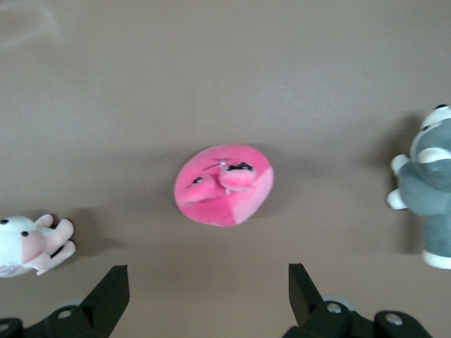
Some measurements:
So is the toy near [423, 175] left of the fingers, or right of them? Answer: Right, I think.
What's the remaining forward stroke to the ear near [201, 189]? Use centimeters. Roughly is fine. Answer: That'd be 23 cm.
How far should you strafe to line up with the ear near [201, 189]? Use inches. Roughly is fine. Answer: Something like 1 in to the left.
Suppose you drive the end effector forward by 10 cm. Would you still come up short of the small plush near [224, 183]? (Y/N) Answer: Y
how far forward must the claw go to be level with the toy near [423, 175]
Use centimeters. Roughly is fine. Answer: About 27 cm along the axis.
